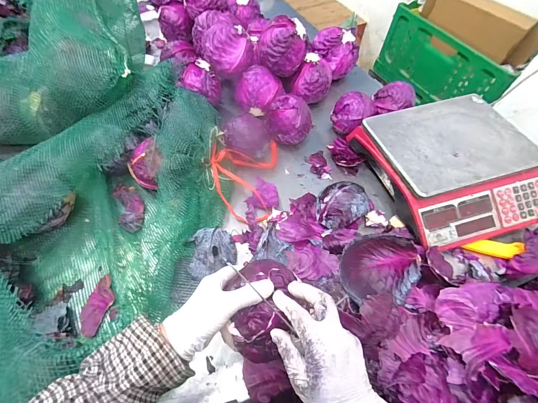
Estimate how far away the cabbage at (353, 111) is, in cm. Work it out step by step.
Edges: (332, 127), (371, 97)
Real size: about 12.1 cm
Apparent size = sqrt((371 - 332)^2 + (127 - 97)^2) = 49 px
Focal length: about 280 px
Depth = focal length * real size / apparent size = 280 * 12.1 / 49 = 69.1 cm
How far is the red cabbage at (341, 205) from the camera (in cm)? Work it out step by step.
Edges: (316, 208), (372, 208)
Real size: about 11.4 cm
Apparent size = 372 - 316 = 56 px
Depth = focal length * real size / apparent size = 280 * 11.4 / 56 = 57.0 cm
